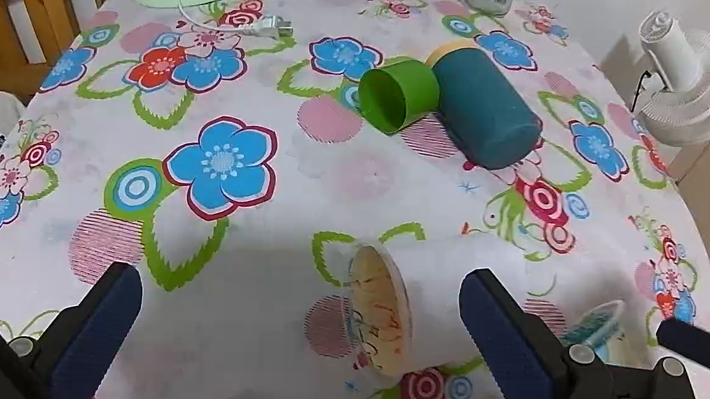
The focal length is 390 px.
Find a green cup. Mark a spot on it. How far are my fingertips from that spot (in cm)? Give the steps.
Where the fingertips would meet: at (297, 257), depth ≈ 13.1 cm
Green cup: at (396, 93), depth ≈ 30.6 cm
Forward = object depth − fingertip depth = 30.6 − 13.1 = 17.5 cm
Right of the fingertips ≈ 8.1 cm
Down from the fingertips ≈ -8.6 cm
Straight-line distance = √(forward² + right² + down²) = √(17.5² + 8.1² + (-8.6)²) = 21.1 cm
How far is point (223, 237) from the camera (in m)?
0.245
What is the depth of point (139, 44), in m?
0.396
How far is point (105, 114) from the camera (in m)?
0.320
